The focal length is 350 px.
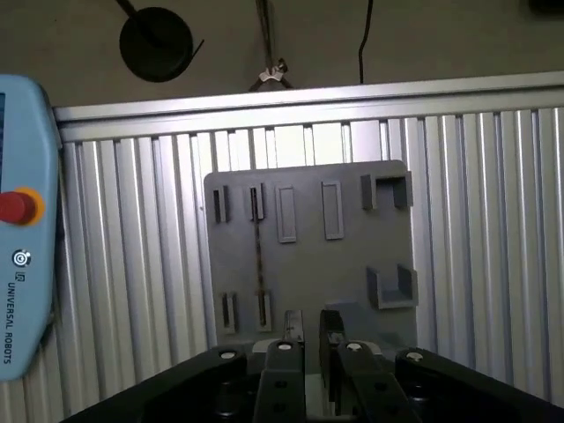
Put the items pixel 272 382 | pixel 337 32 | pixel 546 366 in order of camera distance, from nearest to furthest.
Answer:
pixel 272 382 < pixel 546 366 < pixel 337 32

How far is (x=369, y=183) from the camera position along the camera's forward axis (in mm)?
324

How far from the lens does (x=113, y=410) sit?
0.256ft

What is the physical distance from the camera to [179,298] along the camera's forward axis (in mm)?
365

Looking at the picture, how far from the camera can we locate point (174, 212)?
0.36 meters

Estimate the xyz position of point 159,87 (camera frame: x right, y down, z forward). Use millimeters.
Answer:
(-410, -423, 1150)

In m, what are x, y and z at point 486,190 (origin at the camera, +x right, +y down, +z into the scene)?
(0.214, -0.026, 0.362)

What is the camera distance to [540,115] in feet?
1.18

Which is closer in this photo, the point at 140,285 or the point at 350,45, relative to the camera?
the point at 140,285

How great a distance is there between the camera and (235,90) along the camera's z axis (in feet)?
3.77

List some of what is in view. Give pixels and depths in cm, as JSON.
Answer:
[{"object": "grey holder plate", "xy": [352, 265], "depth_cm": 35.9}]

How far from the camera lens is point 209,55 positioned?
3.751ft

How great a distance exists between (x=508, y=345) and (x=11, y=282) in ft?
1.67

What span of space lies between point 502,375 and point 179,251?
36.9 centimetres

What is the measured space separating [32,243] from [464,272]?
0.43 metres

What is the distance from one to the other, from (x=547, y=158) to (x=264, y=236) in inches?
12.08

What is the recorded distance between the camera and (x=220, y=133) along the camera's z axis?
359 millimetres

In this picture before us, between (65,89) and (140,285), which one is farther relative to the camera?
(65,89)
